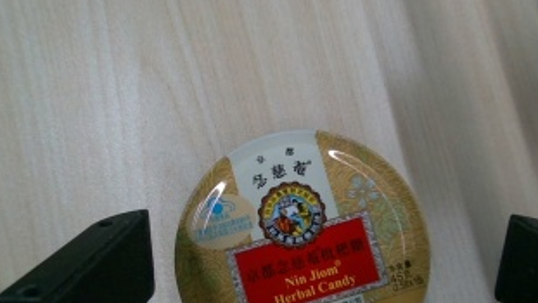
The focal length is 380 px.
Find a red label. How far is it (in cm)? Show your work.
Pixel: (291, 277)
Opposite edges: (242, 288), (375, 249)
Size in the image = sqrt((375 - 242)^2 + (288 - 249)^2) = 139 px
Real size: about 3.8 cm
Depth = focal length * real size / size in the image = 380 * 3.8 / 139 = 10.4 cm
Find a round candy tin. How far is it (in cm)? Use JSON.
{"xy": [303, 244], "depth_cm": 10.4}
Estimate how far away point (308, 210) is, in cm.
10.5
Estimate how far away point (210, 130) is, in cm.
12.8
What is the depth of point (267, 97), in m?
0.13
